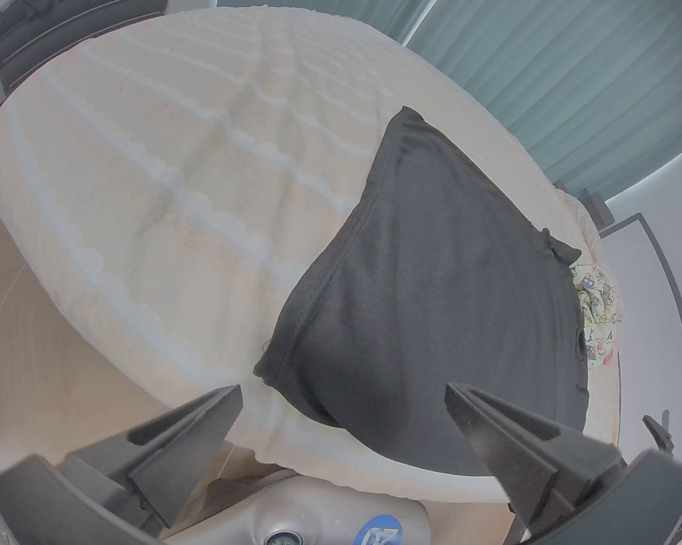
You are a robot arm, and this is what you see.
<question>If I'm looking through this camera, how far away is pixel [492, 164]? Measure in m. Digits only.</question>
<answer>0.429</answer>
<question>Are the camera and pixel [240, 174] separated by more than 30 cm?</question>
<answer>no</answer>
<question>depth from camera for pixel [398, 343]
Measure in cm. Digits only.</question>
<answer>14.1</answer>
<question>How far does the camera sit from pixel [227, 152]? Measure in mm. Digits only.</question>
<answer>156</answer>
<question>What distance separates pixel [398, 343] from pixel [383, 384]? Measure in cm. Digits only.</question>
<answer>2.8</answer>
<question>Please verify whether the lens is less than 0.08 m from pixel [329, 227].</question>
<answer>no</answer>
